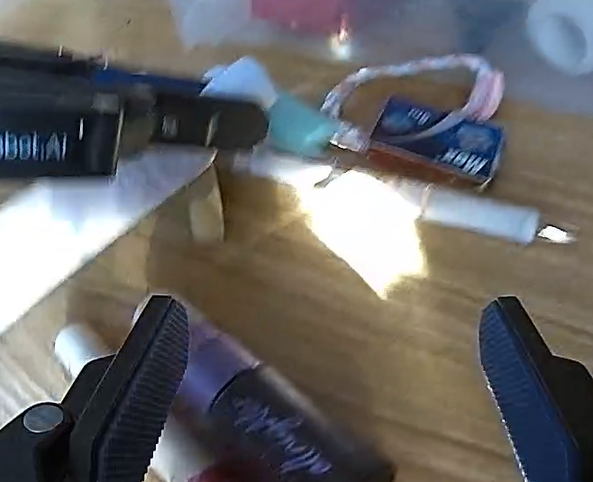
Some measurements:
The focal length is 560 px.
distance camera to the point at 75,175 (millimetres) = 116
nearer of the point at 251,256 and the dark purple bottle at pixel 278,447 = dark purple bottle at pixel 278,447
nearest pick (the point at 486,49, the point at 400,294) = point at 400,294
